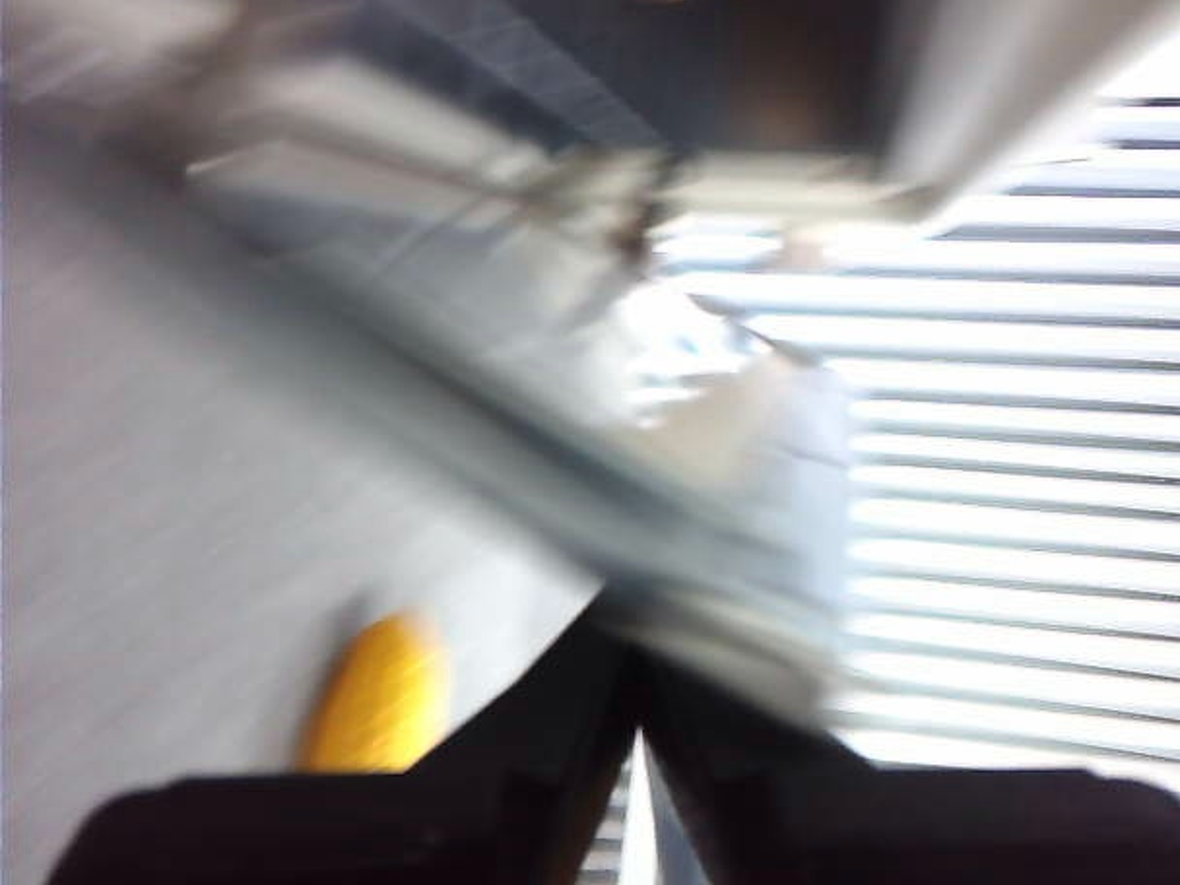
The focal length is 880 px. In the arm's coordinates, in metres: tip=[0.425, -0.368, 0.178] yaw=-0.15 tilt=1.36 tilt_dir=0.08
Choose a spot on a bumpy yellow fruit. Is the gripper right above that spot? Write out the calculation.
Bumpy yellow fruit: pixel (381, 715)
Where the gripper would land: (642, 632)
Gap right in the image ≈ 0.162 m (as if seen from straight overhead; perspective puts the point's pixel left of the landing spot)
Gap up in the image ≈ -0.103 m
Image right, in the arm's axes = (cos(yaw), sin(yaw)) = (cos(-0.15), sin(-0.15)) = (0.989, -0.149)
Image up, in the arm's axes = (-sin(yaw), cos(yaw)) = (0.149, 0.989)
Move = gap right × image right + gap up × image up = 0.162 × (0.989, -0.149) + (-0.103) × (0.149, 0.989) = (0.145, -0.126) m
New position = tip + move = (0.425, -0.368) + (0.145, -0.126) = (0.570, -0.494) m
Distance to move = √(0.145² + (-0.126)²) = 0.192 m
Lined up (within 0.02 m)? 0.192 ≥ 0.02, so no
